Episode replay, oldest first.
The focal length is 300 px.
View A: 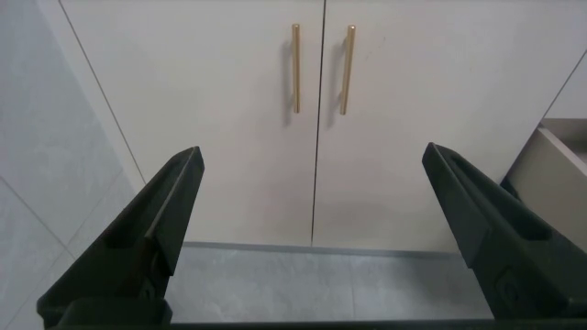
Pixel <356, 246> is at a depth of 27.9 inches.
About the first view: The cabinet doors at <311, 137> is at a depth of 19.3 inches.
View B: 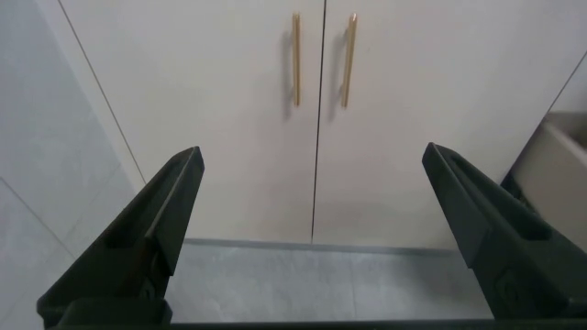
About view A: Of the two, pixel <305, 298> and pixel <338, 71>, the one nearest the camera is pixel <338, 71>.
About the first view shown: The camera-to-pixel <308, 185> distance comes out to 22.2 inches.
